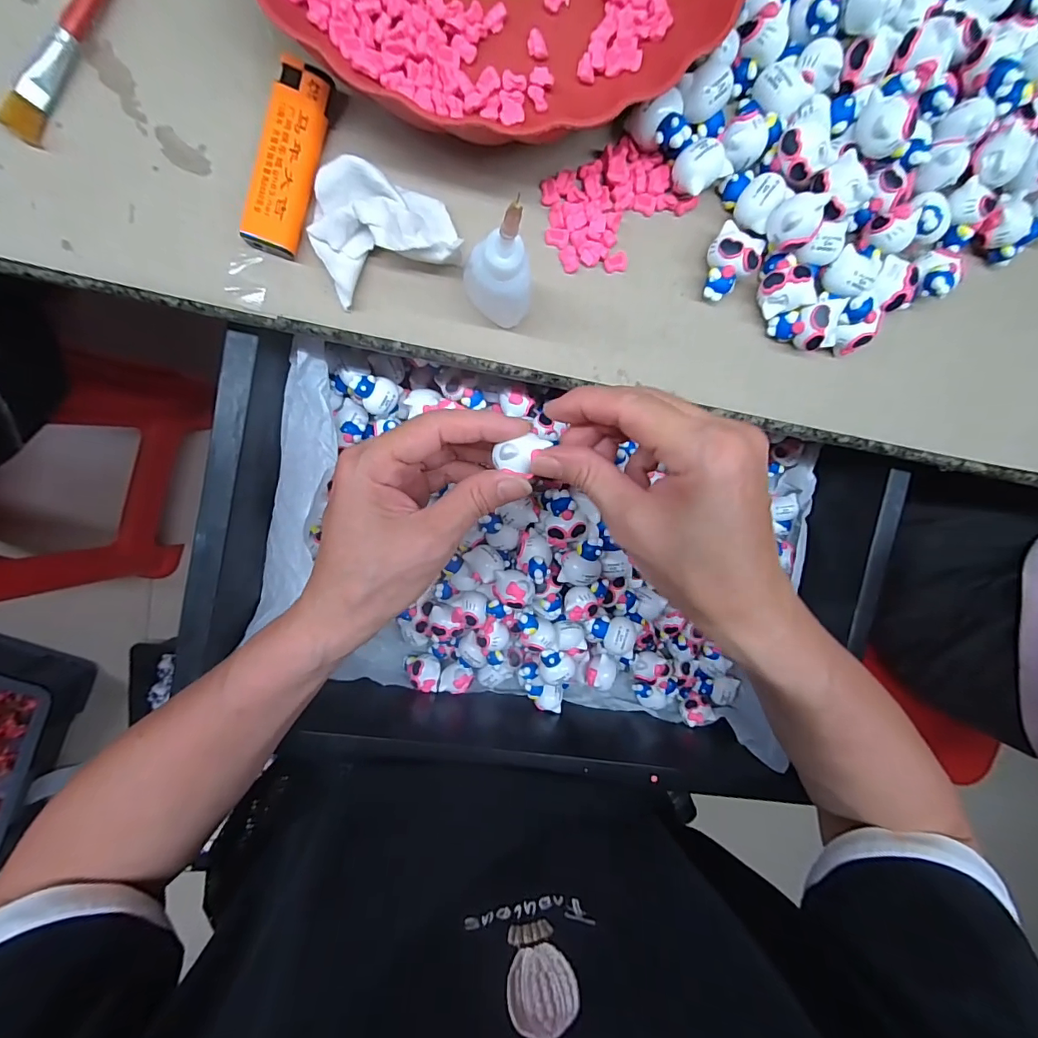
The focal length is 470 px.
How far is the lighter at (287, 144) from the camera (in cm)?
22.0
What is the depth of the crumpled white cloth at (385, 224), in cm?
22.6
